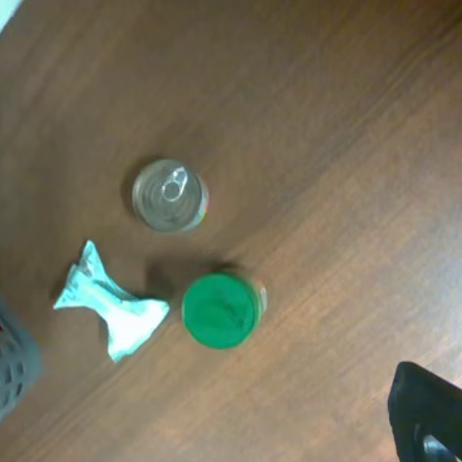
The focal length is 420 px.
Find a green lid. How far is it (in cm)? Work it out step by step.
Position in the image: (223, 309)
Opposite edges: (182, 311), (259, 311)
Span in the image = 259 - 182 = 77 px
Actual span ≈ 6.7 cm
Depth = focal length × actual span / span in the image = 420 × 6.7 / 77 = 36.5 cm
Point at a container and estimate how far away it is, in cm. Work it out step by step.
Position in the image: (171, 197)
Opposite edges: (133, 195), (207, 195)
Span in the image = 207 - 133 = 74 px
Actual span ≈ 7.9 cm
Depth = focal length × actual span / span in the image = 420 × 7.9 / 74 = 44.8 cm
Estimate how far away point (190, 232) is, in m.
0.462
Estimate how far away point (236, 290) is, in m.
0.361
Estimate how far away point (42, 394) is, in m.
0.522
